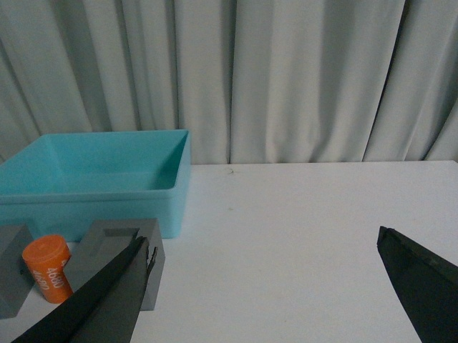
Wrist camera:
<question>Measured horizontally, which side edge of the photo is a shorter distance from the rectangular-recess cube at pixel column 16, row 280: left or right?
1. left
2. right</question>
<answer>1.</answer>
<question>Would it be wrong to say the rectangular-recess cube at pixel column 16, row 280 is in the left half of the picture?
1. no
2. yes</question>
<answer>1.</answer>
